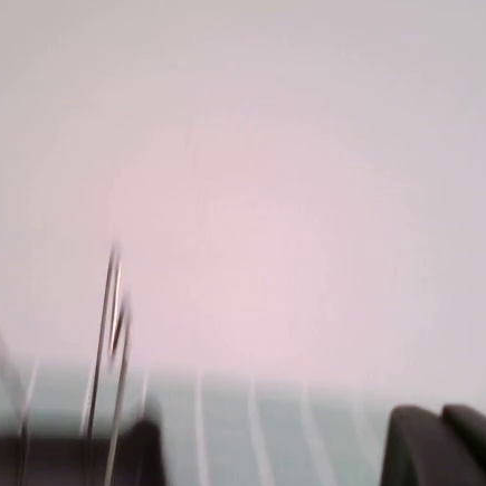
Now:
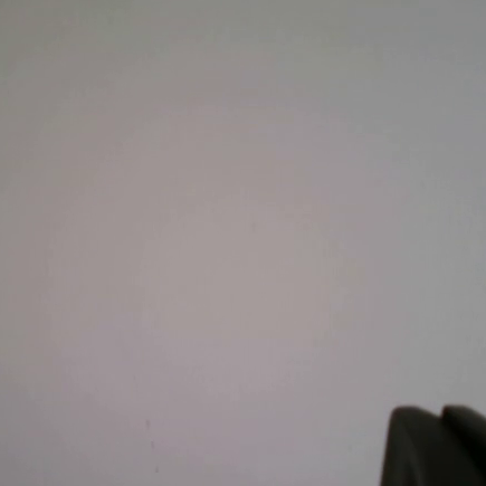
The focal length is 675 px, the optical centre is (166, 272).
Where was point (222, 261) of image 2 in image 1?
out of view
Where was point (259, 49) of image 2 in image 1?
out of view
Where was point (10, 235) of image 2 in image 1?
out of view
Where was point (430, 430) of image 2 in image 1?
on the gripper
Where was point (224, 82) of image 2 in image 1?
out of view
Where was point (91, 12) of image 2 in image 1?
out of view
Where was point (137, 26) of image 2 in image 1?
out of view
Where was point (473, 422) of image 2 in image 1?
on the gripper
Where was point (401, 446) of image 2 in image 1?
on the gripper
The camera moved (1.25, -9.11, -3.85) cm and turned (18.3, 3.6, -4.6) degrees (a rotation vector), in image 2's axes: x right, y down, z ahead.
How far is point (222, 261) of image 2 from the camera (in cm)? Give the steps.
Match in image 1: out of view, so can't triangulate
Depth ≈ 44.3 cm
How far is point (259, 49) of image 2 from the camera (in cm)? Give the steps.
Match in image 1: out of view, so can't triangulate
Depth ≈ 43.6 cm
